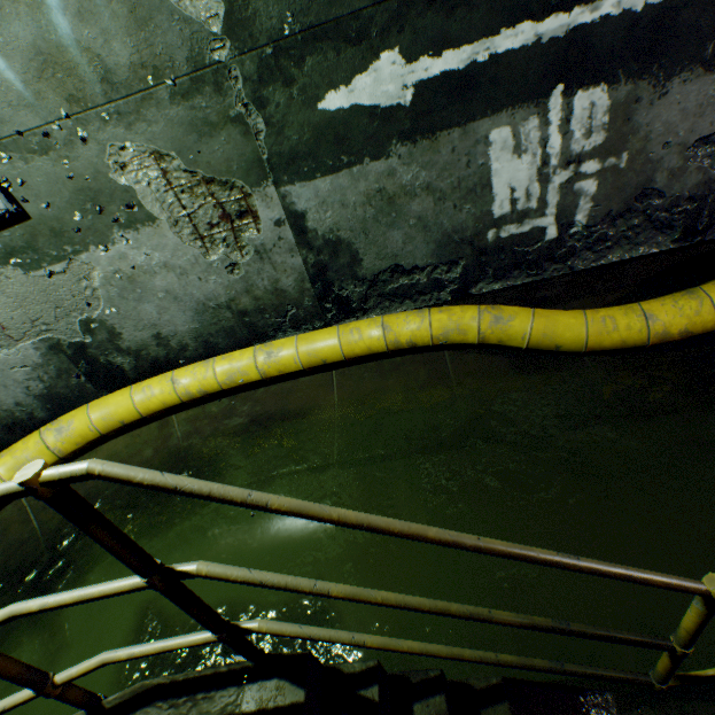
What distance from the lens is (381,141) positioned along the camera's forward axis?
3196mm

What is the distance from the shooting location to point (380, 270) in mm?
3890

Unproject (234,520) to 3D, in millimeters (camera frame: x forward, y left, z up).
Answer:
(3346, 1125, -1494)

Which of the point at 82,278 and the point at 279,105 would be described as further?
the point at 82,278

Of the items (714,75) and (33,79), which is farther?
(714,75)

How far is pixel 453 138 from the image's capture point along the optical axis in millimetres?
3184

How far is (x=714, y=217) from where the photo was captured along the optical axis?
3.56 m

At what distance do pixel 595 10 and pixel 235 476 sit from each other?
4791mm

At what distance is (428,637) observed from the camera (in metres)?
2.26

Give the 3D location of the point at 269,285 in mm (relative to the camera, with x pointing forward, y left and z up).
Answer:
(3973, 956, 779)

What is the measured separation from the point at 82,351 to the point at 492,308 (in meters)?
4.34

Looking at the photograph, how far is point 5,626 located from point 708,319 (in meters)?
6.25

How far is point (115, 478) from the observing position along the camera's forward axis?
85 centimetres

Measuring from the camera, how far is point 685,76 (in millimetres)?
2933

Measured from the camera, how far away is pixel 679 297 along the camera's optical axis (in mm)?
3117

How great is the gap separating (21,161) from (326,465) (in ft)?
12.0

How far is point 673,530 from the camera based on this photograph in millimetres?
2373

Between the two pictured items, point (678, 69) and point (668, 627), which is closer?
point (668, 627)

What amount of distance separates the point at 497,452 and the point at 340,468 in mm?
1433

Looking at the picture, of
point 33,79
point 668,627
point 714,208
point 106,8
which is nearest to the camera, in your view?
point 668,627

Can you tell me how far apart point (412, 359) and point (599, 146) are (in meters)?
2.52

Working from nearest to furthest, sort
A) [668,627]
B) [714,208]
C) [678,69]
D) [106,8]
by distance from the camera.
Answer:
[668,627], [106,8], [678,69], [714,208]

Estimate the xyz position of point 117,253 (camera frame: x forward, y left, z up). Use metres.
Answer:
(3.60, 2.35, 1.02)
